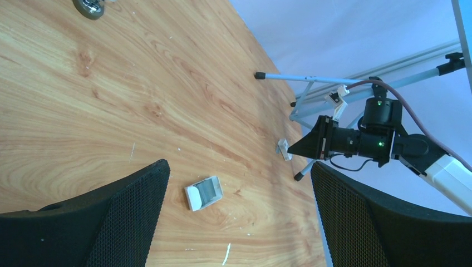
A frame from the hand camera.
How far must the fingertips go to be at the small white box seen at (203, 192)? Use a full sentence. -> Measured from the fingertips, the small white box seen at (203, 192) is 0.177 m away.
